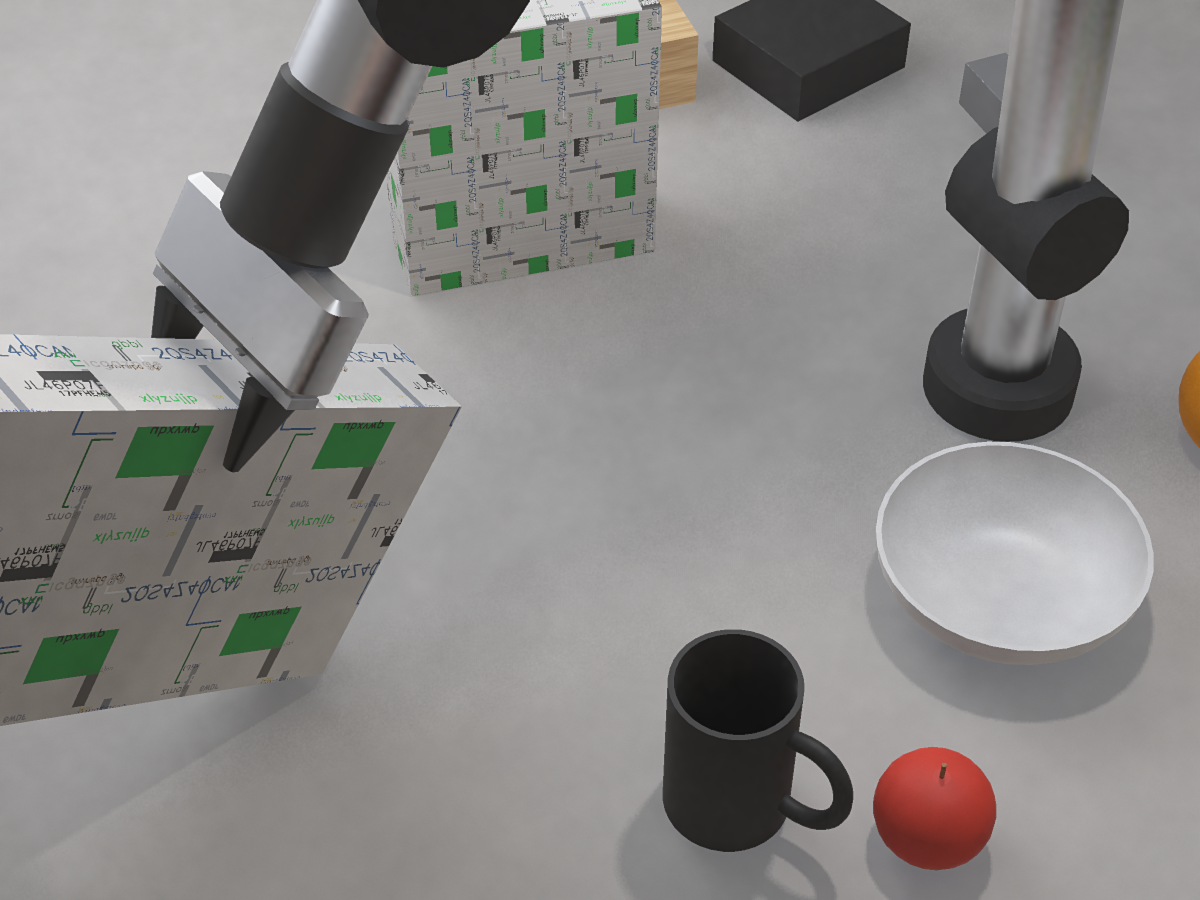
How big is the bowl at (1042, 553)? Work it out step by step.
Real size ≈ 15.0 cm
Edges: (878, 553), (1153, 553)
Size in pixels = 1153 − 878 = 275 px
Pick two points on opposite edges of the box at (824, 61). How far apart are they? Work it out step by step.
Real size ≈ 14.3 cm
Edges: (712, 61), (905, 61)
Size in pixels = 905 − 712 = 193 px
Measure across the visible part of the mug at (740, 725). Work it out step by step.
Real size ≈ 11.4 cm
Edges: (717, 631), (768, 839)
Size in pixels = √((768 − 717)² + (839 − 631)²) = 214 px
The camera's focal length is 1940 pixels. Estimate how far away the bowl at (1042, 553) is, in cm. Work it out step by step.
Distance from the camera = focal length × real size / size in pixels = 1940 × 15.0 / 275 = 105.8 cm
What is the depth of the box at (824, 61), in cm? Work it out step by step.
Distance from the camera = focal length × real size / size in pixels = 1940 × 14.3 / 193 = 143.7 cm
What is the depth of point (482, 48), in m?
0.808
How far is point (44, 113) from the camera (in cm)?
141.2
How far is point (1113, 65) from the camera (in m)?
1.454
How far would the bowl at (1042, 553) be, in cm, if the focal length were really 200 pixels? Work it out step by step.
Distance from the camera = focal length × real size / size in pixels = 200 × 15.0 / 275 = 10.9 cm
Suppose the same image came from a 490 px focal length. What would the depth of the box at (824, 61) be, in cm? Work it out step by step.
Distance from the camera = focal length × real size / size in pixels = 490 × 14.3 / 193 = 36.3 cm
